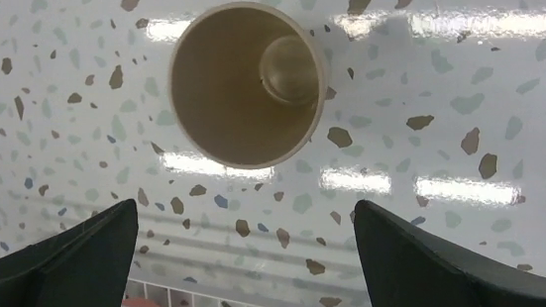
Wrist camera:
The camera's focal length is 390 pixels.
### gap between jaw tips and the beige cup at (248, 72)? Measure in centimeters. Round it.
It measures 18 cm.

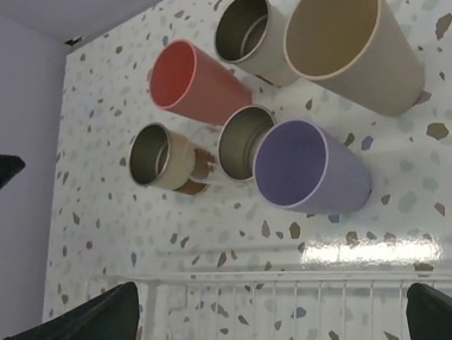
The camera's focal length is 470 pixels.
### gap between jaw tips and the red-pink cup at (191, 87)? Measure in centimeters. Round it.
It measures 39 cm.

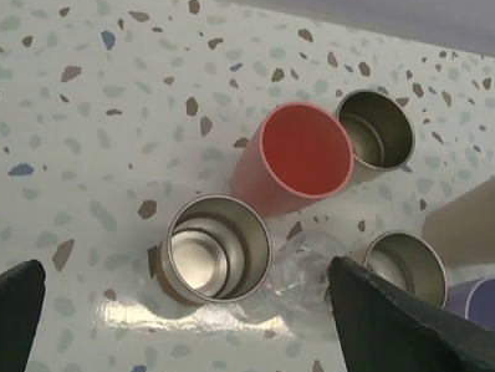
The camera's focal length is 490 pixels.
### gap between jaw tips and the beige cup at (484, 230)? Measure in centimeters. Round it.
It measures 36 cm.

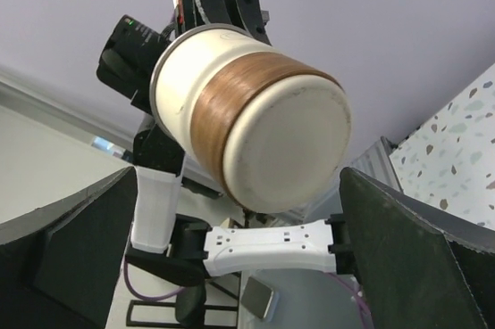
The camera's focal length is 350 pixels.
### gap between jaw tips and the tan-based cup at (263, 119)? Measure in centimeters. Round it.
It measures 3 cm.

